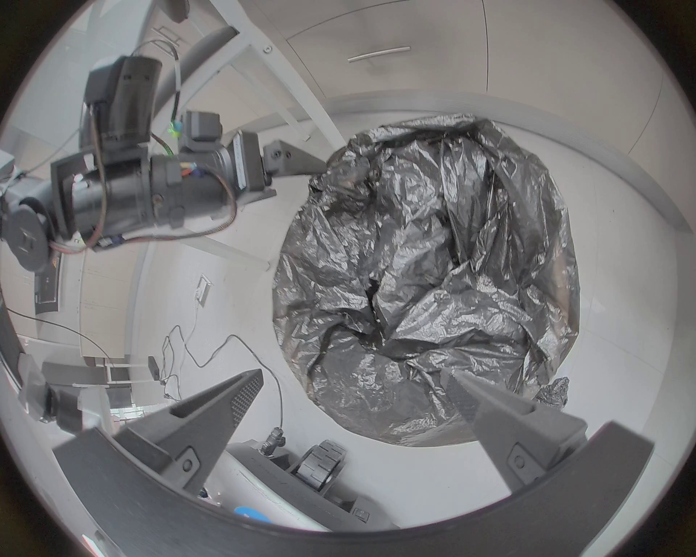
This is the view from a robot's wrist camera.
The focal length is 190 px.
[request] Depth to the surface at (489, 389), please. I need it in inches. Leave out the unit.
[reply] 2.3
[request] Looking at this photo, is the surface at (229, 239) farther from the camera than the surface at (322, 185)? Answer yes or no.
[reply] yes
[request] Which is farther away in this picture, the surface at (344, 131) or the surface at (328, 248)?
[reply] surface at (344, 131)
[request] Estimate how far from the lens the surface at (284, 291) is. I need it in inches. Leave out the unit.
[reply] 6.4
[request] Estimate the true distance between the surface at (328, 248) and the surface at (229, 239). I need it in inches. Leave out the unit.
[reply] 26.9
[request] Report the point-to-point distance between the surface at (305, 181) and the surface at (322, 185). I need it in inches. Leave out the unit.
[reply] 18.0
